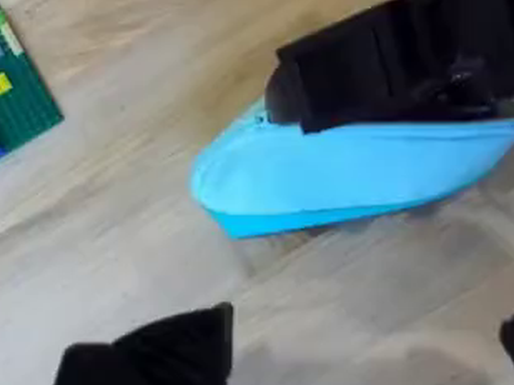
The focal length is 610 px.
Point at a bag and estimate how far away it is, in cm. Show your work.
Location: (355, 169)
Opposite edges: (192, 167), (476, 181)
Size in the image = √((476 − 192)² + (181 − 167)²) = 284 px
Actual size ≈ 19.2 cm
Distance = focal length × actual size ÷ size in the image = 610 × 19.2 ÷ 284 = 41.2 cm
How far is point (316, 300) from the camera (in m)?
0.451
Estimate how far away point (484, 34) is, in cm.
22.9
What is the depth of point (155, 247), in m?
0.473
